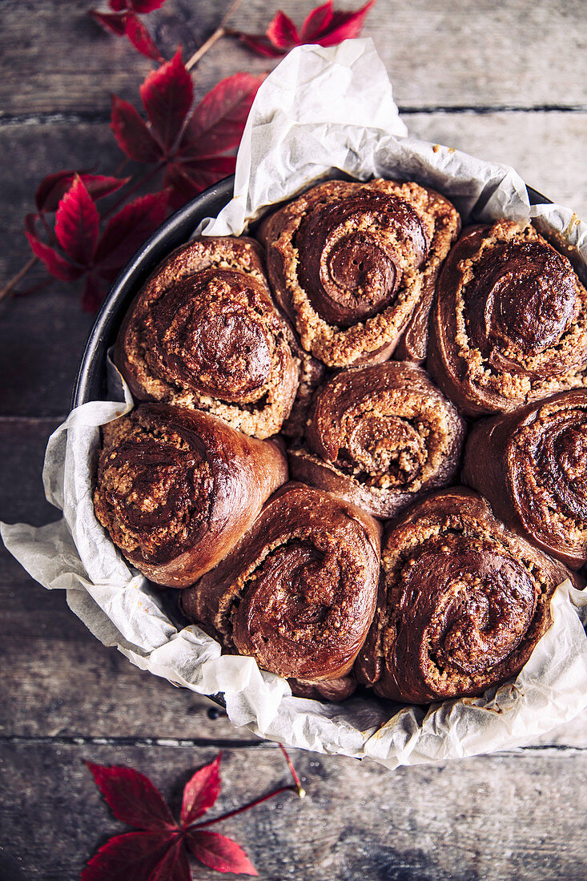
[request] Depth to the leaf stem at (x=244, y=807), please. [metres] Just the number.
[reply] 0.463
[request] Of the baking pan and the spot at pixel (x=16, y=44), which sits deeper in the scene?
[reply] spot at pixel (x=16, y=44)
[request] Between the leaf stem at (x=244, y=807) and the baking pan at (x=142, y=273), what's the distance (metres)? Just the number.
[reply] 0.290
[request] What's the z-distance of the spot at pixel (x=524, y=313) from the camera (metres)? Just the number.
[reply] 0.364
